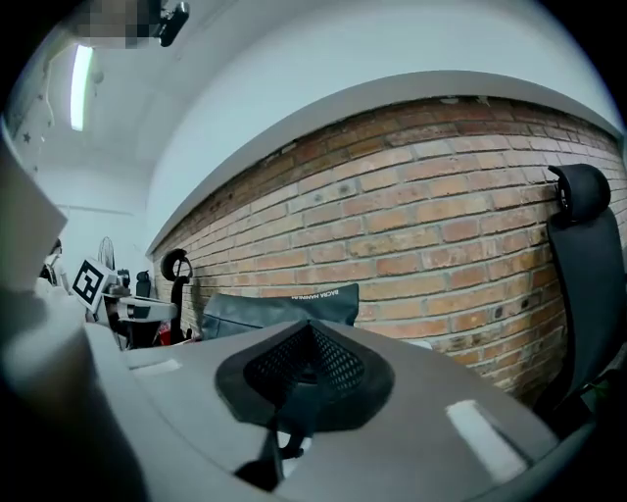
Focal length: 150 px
Point column 410, row 125 has a depth from the camera of 314 mm.
Judging by eye, point column 390, row 168 is 351 mm from the camera.
The distance between the camera and point column 333, row 218 comes out to 423 mm.
Subtracting the depth of point column 229, row 193 from that of point column 187, row 230 gives 255 mm.
Seen from the camera, point column 313, row 327 lies at a depth of 102 mm.
Judging by eye, point column 283, row 121 is 356 mm from the camera.
